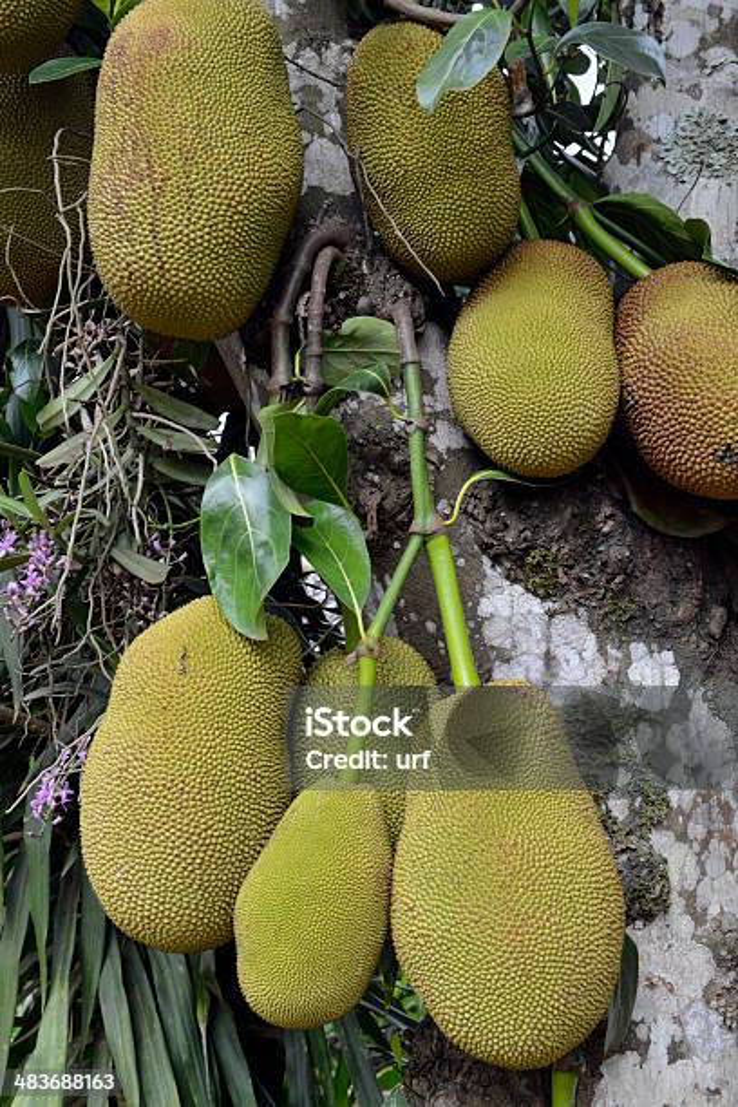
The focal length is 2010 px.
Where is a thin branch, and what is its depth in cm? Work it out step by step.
Location: (292, 293)
Edges: (270, 393), (326, 223)
Size in pixels = √((326 − 270)² + (393 − 223)²) = 179 px
Physical size ≈ 21.5 cm
Depth = focal length × physical size / size in pixels = 2010 × 21.5 / 179 = 241.4 cm
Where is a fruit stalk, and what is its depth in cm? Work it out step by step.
Location: (429, 510)
Edges: (397, 304), (462, 684)
Size in pixels = √((462 − 397)² + (684 − 304)²) = 386 px
Physical size ≈ 42.4 cm
Depth = focal length × physical size / size in pixels = 2010 × 42.4 / 386 = 220.8 cm
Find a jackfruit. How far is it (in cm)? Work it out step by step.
Location: (507, 885)
Edges: (492, 686), (521, 1066)
Size in pixels = √((521 − 492)² + (1066 − 686)²) = 381 px
Physical size ≈ 37.9 cm
Depth = focal length × physical size / size in pixels = 2010 × 37.9 / 381 = 199.9 cm
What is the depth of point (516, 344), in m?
2.328
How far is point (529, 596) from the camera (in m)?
2.296
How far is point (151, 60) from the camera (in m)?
2.307
